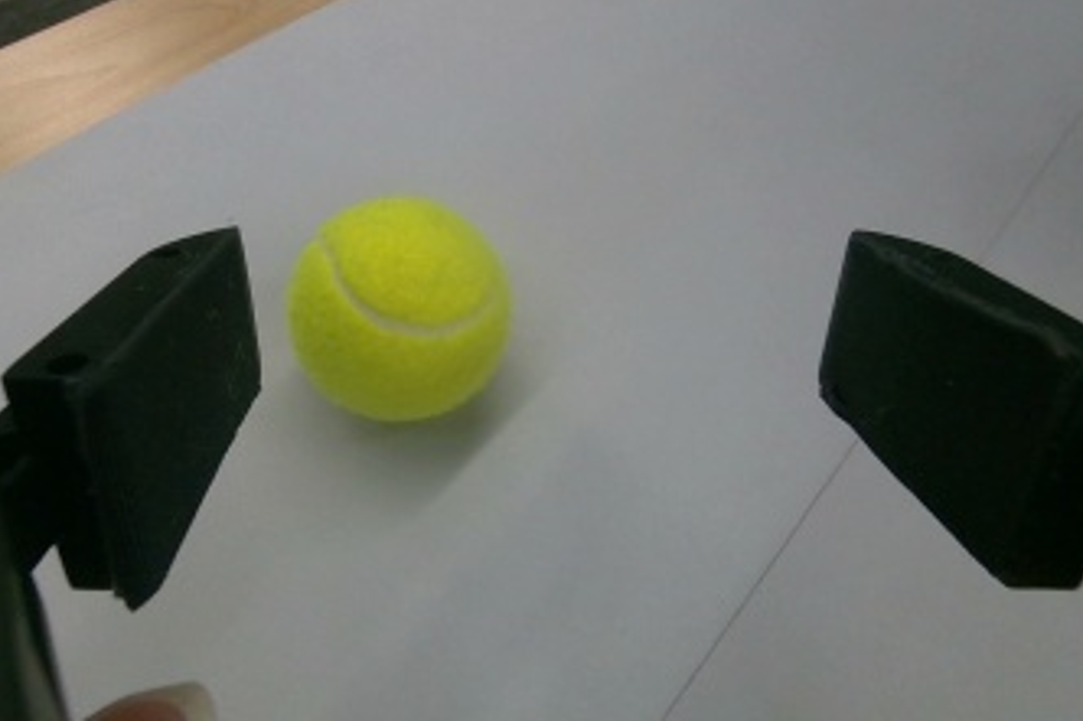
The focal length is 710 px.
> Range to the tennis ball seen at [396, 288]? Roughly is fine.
18 cm.
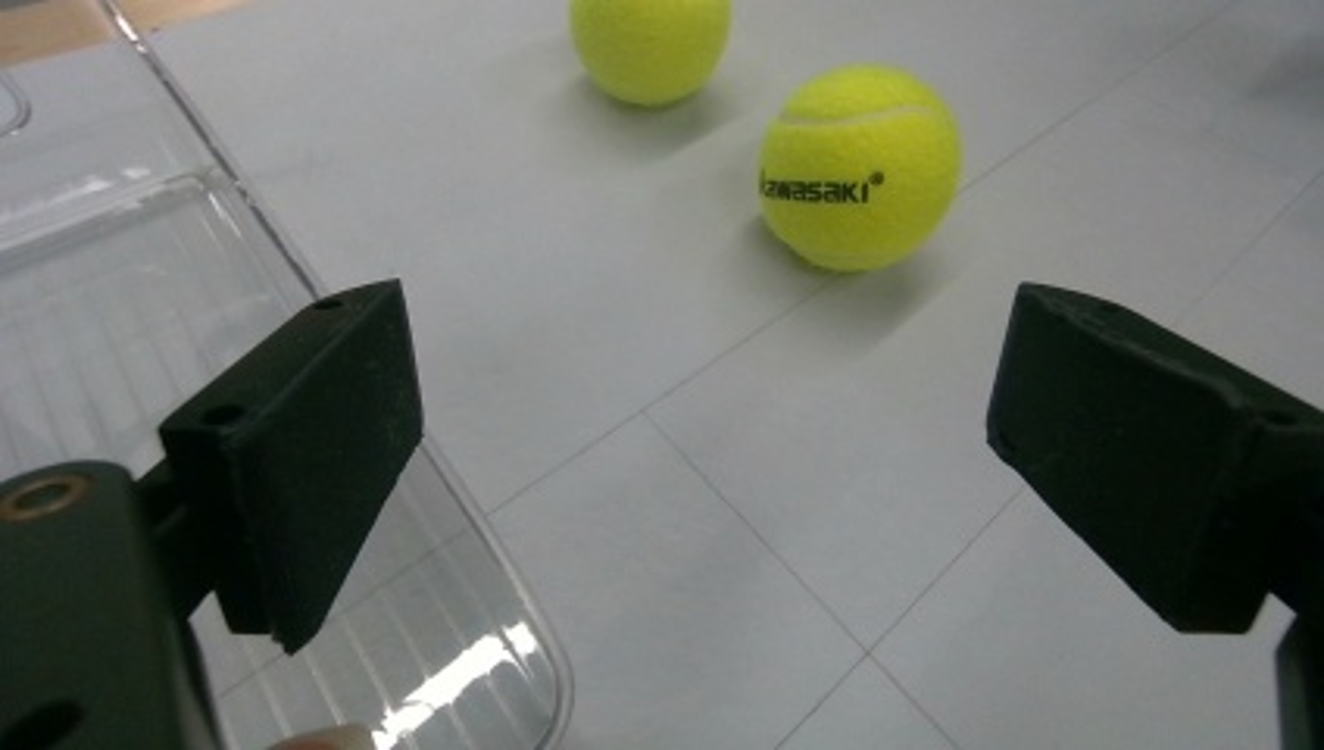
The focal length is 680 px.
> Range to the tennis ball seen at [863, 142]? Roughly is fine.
20 cm.
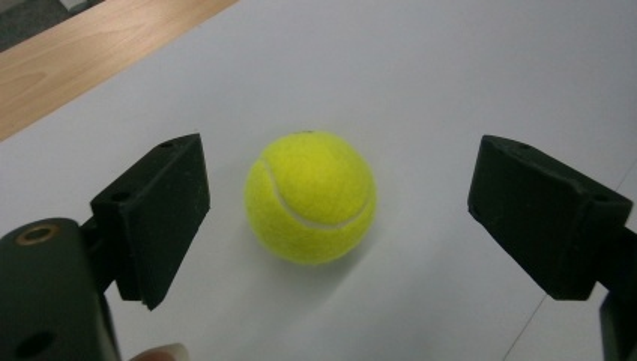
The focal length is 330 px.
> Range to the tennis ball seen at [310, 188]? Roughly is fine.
14 cm.
